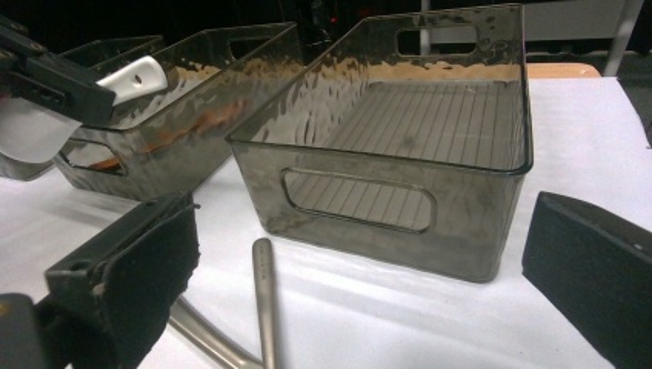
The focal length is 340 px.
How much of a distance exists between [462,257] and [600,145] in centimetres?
17.5

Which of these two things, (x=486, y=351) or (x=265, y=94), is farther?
(x=265, y=94)

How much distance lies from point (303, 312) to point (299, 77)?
0.170 m

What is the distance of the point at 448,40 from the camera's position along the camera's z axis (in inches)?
64.93

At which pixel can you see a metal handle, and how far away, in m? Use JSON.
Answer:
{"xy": [263, 300], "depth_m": 0.188}

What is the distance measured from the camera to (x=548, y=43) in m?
1.724

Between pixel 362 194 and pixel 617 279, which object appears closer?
pixel 617 279

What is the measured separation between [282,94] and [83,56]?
1.513 feet

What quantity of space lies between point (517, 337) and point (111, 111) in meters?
0.244

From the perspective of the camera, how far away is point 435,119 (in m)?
0.315

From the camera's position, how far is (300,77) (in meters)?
0.258

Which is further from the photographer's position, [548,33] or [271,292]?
[548,33]

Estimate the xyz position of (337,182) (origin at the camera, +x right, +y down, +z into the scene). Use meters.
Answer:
(0.009, -0.001, 0.263)

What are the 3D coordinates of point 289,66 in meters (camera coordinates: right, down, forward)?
(-0.043, -0.141, 0.400)

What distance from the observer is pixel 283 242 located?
22.7 centimetres

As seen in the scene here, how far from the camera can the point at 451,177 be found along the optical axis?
14.3cm

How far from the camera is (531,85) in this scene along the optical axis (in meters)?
0.343

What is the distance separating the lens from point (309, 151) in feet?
0.549
